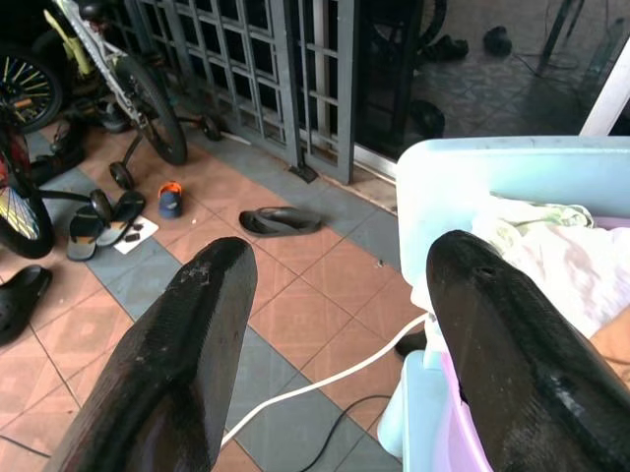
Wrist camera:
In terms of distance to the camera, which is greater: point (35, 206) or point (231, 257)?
Probably point (35, 206).
